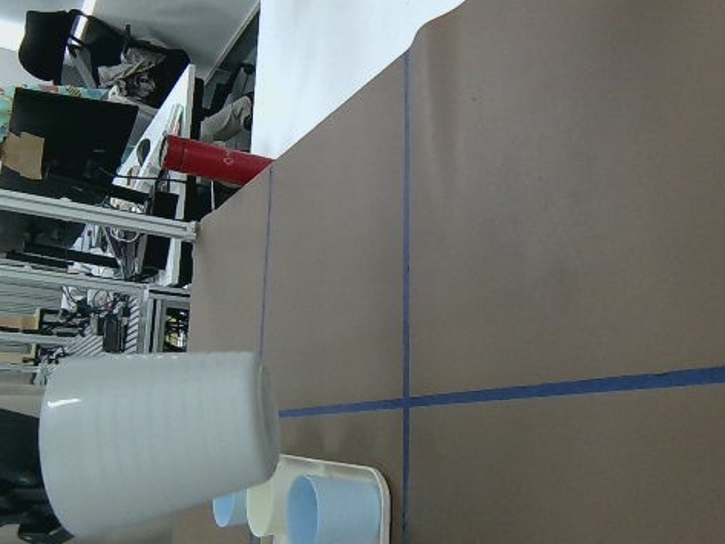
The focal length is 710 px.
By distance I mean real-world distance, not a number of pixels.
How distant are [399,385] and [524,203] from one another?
0.791ft

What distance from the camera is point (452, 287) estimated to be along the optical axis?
67.2 centimetres

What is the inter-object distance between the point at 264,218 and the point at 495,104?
577 mm

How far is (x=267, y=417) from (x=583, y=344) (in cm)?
26.1

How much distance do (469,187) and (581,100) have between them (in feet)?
0.480

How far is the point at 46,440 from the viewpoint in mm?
356

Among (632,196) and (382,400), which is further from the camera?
(382,400)

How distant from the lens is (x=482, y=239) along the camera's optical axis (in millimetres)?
641

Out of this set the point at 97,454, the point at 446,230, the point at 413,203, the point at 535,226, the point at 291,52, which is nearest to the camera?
the point at 97,454

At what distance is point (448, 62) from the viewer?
73.0cm

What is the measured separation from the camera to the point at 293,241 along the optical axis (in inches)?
40.41

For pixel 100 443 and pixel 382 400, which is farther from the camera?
pixel 382 400

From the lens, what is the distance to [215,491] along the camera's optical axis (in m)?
0.366

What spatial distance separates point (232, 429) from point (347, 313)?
1.644 ft

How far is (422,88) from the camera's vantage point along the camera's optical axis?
0.769 meters

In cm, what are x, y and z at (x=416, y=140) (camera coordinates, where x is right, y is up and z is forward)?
(5.8, 14.3, 76.4)

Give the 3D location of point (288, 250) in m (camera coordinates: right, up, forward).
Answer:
(-0.107, 0.031, 1.039)

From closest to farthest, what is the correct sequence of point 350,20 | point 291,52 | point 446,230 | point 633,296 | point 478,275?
point 633,296 < point 478,275 < point 446,230 < point 350,20 < point 291,52

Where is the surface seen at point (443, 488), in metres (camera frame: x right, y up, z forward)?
(0.074, -0.196, 0.641)

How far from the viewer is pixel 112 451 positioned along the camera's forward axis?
35.4 cm

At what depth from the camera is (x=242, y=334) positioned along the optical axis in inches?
45.64

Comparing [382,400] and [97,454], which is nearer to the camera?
[97,454]

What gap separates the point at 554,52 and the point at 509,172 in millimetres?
106
